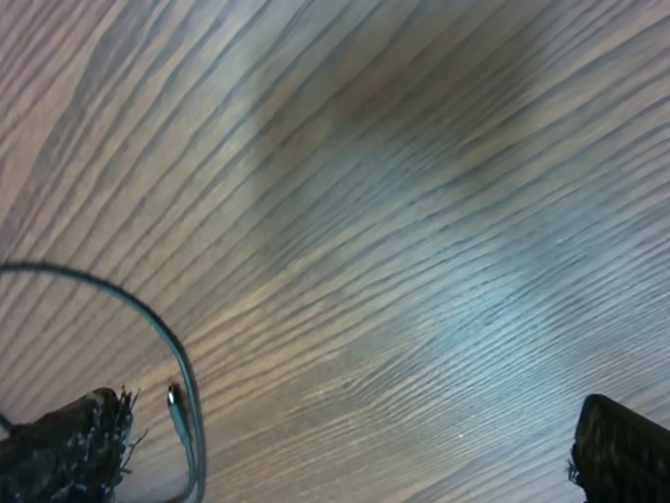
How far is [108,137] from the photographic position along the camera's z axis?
0.655ft

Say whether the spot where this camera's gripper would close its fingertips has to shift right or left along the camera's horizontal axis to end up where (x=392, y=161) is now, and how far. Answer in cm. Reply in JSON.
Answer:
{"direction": "right", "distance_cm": 1.9}

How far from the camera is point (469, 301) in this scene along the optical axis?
0.214m

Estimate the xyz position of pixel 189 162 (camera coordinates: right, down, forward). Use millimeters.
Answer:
(-63, -39, 200)

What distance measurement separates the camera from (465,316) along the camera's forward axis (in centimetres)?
21.9

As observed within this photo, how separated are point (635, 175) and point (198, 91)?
0.180m

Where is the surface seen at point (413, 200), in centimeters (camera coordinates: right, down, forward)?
(3.4, -2.2, 19.5)

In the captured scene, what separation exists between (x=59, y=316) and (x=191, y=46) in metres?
0.166

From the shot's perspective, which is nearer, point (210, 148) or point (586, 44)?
point (586, 44)

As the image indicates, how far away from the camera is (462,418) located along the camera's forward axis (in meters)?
0.251

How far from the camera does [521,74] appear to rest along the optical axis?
0.165m

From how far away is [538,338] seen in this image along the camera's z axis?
219mm

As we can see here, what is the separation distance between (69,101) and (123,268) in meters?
0.081

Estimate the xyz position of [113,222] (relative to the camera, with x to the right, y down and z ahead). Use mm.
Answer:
(-104, -14, 220)

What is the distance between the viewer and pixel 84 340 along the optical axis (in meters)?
0.258

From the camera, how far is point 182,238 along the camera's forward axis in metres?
0.219

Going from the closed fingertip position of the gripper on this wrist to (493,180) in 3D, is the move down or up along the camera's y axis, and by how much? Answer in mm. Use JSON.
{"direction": "up", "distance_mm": 64}

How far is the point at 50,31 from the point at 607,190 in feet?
0.763

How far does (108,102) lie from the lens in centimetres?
19.2

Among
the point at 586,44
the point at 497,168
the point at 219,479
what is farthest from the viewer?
the point at 219,479

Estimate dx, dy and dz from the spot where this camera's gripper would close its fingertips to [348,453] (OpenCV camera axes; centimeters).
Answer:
(0.4, 8.9, 18.1)

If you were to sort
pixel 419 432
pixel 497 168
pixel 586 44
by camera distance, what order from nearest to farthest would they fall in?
pixel 586 44 → pixel 497 168 → pixel 419 432

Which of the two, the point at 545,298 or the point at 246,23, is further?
the point at 545,298

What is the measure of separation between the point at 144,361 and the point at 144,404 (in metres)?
0.035

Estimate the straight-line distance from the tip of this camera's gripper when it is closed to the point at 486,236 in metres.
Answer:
0.127

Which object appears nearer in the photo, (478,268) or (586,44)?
(586,44)

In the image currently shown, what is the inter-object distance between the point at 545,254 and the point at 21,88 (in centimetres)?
23.6
